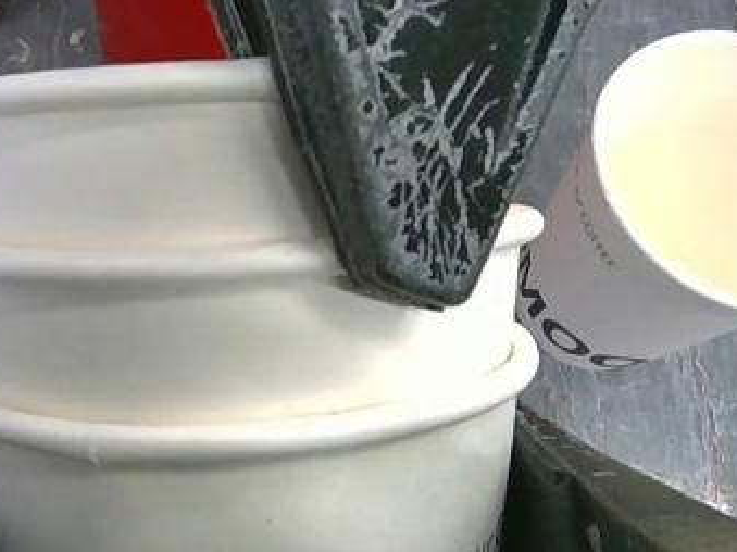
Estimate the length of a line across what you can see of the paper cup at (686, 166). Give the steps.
Actual size ≈ 8.5 cm
Opposite edges: (651, 47), (734, 328)
Size in the image = √((734 - 651)² + (328 - 47)²) = 293 px
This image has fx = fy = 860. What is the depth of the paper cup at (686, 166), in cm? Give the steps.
Distance from the camera = focal length · actual size / size in the image = 860 · 8.5 / 293 = 24.9 cm
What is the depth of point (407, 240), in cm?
7.6
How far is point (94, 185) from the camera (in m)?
0.079
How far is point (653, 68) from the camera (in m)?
0.252
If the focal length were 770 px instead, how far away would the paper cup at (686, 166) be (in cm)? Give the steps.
Distance from the camera = focal length · actual size / size in the image = 770 · 8.5 / 293 = 22.3 cm
